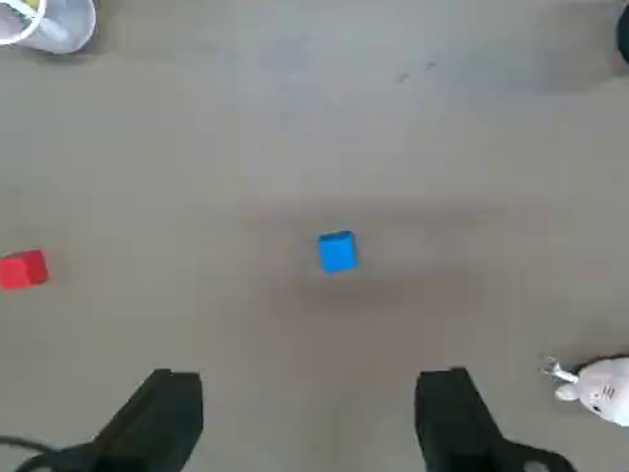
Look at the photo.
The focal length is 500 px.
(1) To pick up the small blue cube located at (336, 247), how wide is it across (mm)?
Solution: About 40mm
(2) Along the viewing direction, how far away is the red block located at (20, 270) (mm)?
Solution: About 559mm
